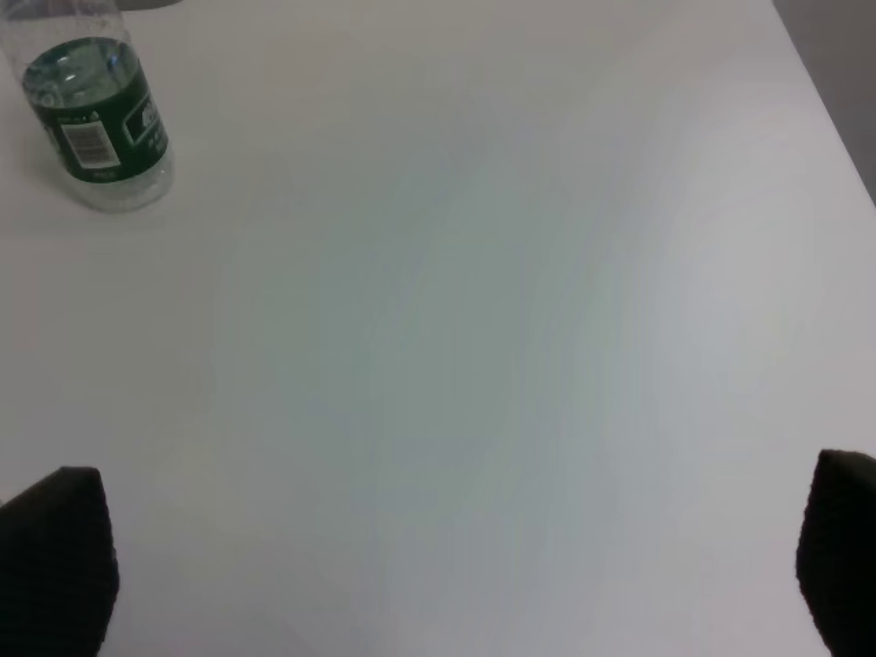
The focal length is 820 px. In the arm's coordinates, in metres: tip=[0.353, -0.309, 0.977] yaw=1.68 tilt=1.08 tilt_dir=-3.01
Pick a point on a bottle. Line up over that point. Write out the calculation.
Bottle: at (92, 118)
Where the gripper would land: below the image
Error right in the image ≈ -0.173 m
Error up in the image ≈ 0.286 m
Image right, in the arm's axes = (cos(yaw), sin(yaw)) = (cos(1.68), sin(1.68)) = (-0.109, 0.994)
Image up, in the arm's axes = (-sin(yaw), cos(yaw)) = (-0.994, -0.109)
Move = error right · image right + error up · image up = -0.173 · (-0.109, 0.994) + 0.286 · (-0.994, -0.109) = (-0.265, -0.203) m
Goal = tip + move = (0.353, -0.309) + (-0.265, -0.203) = (0.088, -0.512) m
Distance to move = √((-0.265)² + (-0.203)²) = 0.334 m
Lined up before the move (within 0.02 m)? 0.334 ≥ 0.02, so no
